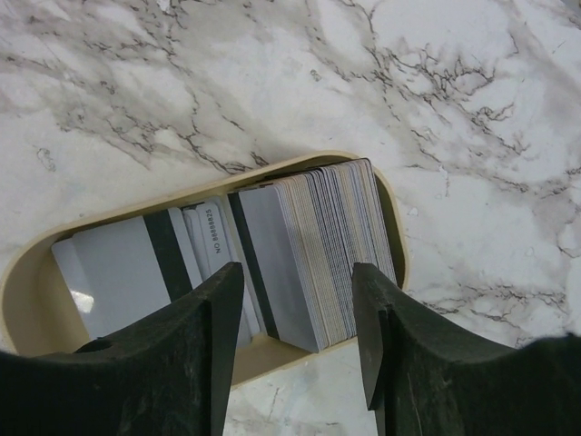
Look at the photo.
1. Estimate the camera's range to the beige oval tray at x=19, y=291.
17.7 cm
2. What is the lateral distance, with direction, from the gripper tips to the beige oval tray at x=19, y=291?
Left by 12.9 cm
